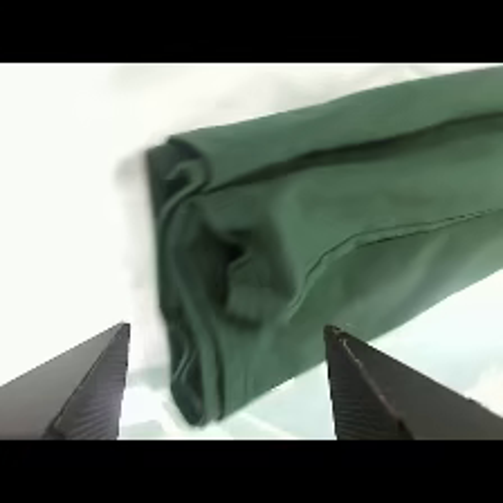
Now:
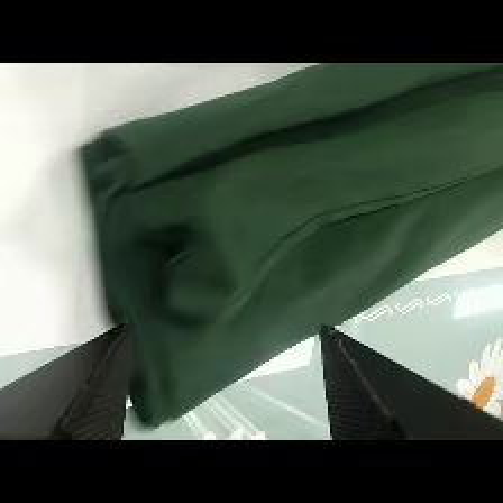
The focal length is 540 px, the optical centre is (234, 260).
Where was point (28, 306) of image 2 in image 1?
[37, 345]
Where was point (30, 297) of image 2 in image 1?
[40, 336]
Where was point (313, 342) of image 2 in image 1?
[317, 374]
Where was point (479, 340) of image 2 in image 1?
[474, 368]
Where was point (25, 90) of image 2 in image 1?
[44, 127]
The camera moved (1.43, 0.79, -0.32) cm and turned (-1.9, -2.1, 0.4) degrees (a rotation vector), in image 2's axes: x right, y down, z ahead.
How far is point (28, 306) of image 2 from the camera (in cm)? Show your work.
In image 1: (37, 345)
Lens distortion: small
Without the rotation = (37, 345) rotated by (1.9, 2.1, -0.4) degrees = (61, 327)
Shift in x = 61 - 28 = 33 px
Pixels from centre = 61 - 234 = -173 px
Depth = (focal length * move right - pixels from centre * move ahead) / shift = (540 * 1.43 - (-173) * (-0.32)) / 33 = (772.2 - 55.36) / 33 = 716.84 / 33 = 21.7 cm
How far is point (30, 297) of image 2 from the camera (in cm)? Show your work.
In image 1: (40, 336)
Lens distortion: small
Without the rotation = (40, 336) rotated by (1.9, 2.1, -0.4) degrees = (63, 318)
Shift in x = 63 - 30 = 33 px
Pixels from centre = 63 - 234 = -171 px
Depth = (focal length * move right - pixels from centre * move ahead) / shift = (540 * 1.43 - (-171) * (-0.32)) / 33 = (772.2 - 54.72) / 33 = 717.48 / 33 = 21.7 cm
